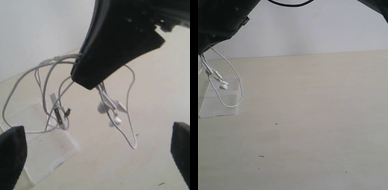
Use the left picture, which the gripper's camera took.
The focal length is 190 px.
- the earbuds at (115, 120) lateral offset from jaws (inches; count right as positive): +1.8
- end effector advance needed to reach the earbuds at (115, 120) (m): 0.310
